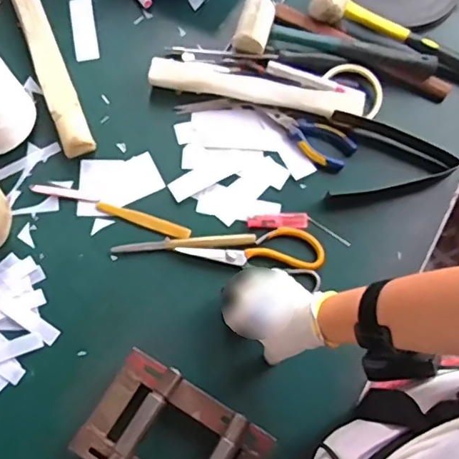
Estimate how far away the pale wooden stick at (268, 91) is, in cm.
76.5
